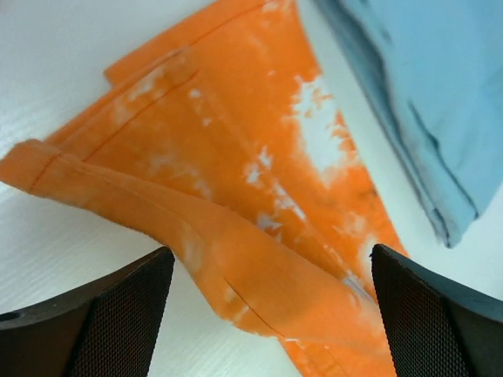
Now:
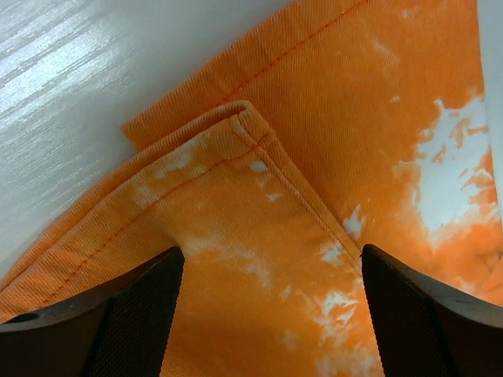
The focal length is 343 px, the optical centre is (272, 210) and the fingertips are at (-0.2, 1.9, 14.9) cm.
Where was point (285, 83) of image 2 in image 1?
[203, 55]
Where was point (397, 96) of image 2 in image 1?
[272, 71]
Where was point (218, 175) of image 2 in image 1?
[171, 99]
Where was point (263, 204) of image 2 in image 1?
[201, 127]
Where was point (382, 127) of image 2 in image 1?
[267, 90]
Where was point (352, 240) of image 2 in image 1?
[266, 170]
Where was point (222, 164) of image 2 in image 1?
[173, 89]
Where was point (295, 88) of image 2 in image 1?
[209, 59]
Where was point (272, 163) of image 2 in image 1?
[203, 91]
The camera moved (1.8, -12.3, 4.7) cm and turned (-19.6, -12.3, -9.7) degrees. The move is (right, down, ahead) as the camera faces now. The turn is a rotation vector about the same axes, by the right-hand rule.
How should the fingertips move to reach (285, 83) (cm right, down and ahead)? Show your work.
Match in image 1: (203, 55)
Lens distortion: small
With the camera's turn undone = (203, 55) rotated by (19.6, 12.3, 9.7) degrees = (315, -122)
Parallax in y = -122 − 83 = -205 px
Pixels from centre = -122 − 210 = -332 px
Depth = (focal length × move down − pixels from centre × move ahead) ÷ parallax = (343 × (-12.3) − (-332) × 4.7) ÷ (-205) = (-4218.9 − (-1560.4)) ÷ (-205) = -2658.5 ÷ (-205) = 13.0 cm
Right of the camera = (x − centre x) × depth ÷ focal length = (285 − 272) × 13.0 ÷ 343 = 0.5 cm
Down from the camera = (y − centre y) × depth ÷ focal length = (83 − 210) × 13.0 ÷ 343 = -4.8 cm
Offset = (right, down, depth) − fingertips = (0.5, -4.8, 13.0) − (-0.2, 1.9, 14.9) = (0.7, -6.7, -1.9) cm
Between the fingers? no
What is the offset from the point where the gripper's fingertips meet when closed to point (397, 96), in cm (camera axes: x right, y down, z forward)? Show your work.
Match in image 1: (272, 71)
Lens distortion: small
With the camera's turn undone = (272, 71) rotated by (19.6, 12.3, 9.7) degrees = (399, -94)
Parallax in y = -94 − 96 = -190 px
Pixels from centre = -94 − 210 = -304 px
Depth = (focal length × move down − pixels from centre × move ahead) ÷ parallax = (343 × (-12.3) − (-304) × 4.7) ÷ (-190) = (-4218.9 − (-1428.8)) ÷ (-190) = -2790.1 ÷ (-190) = 14.7 cm
Right of the camera = (x − centre x) × depth ÷ focal length = (397 − 272) × 14.7 ÷ 343 = 5.4 cm
Down from the camera = (y − centre y) × depth ÷ focal length = (96 − 210) × 14.7 ÷ 343 = -4.9 cm
Offset = (right, down, depth) − fingertips = (5.4, -4.9, 14.7) − (-0.2, 1.9, 14.9) = (5.6, -6.8, -0.2) cm
Between the fingers? no
